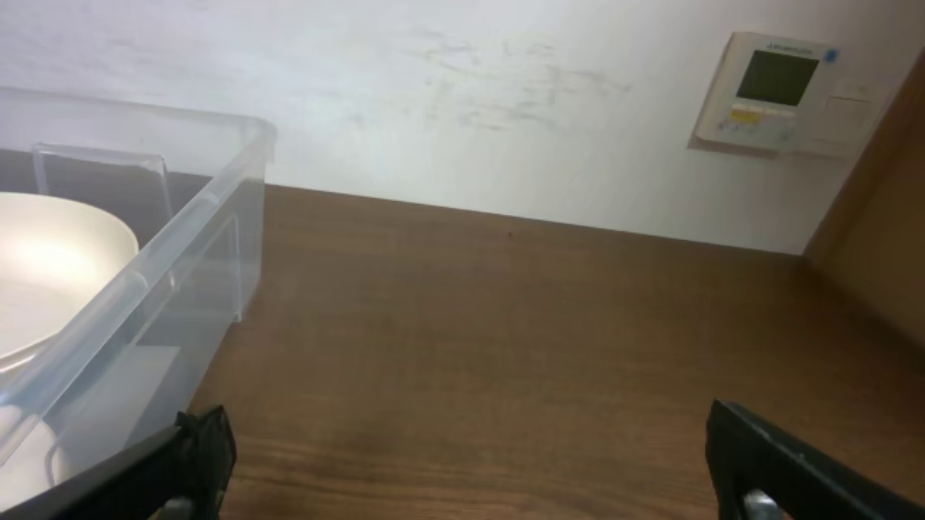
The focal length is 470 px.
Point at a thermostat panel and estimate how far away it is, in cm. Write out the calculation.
Position in the image: (772, 88)
Opposite edges: (759, 147), (777, 37)
Size in the image = √((777 - 759)² + (147 - 37)²) = 111 px
Physical size ≈ 12.4 cm
Depth = focal length · physical size / size in the image = 470 · 12.4 / 111 = 52.5 cm
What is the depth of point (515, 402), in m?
0.342
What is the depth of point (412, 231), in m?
0.548
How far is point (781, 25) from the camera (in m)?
0.516
